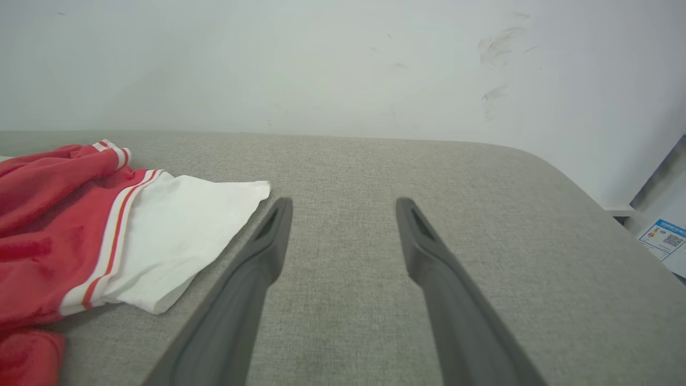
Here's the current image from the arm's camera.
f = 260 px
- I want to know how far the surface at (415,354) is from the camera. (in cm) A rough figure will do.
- about 15 cm
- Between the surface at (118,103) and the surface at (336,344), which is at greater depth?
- the surface at (118,103)
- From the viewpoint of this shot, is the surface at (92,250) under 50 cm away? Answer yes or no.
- yes
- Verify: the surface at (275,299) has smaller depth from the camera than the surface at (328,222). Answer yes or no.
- yes
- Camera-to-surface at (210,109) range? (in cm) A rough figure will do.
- about 56 cm
